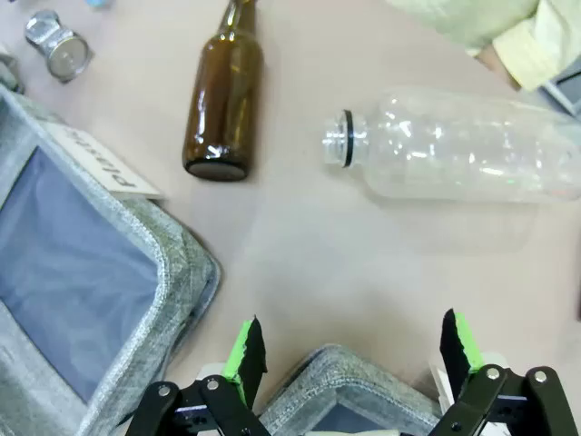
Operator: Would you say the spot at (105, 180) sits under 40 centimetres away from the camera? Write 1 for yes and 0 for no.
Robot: 1
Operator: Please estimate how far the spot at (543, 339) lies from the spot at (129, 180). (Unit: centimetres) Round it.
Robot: Roughly 38 centimetres.
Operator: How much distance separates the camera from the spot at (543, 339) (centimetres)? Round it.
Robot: Roughly 23 centimetres.
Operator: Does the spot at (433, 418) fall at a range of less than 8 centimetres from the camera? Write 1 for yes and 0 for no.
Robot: 0
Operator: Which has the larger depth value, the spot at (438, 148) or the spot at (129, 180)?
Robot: The spot at (129, 180).
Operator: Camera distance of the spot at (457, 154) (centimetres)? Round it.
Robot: Roughly 19 centimetres.
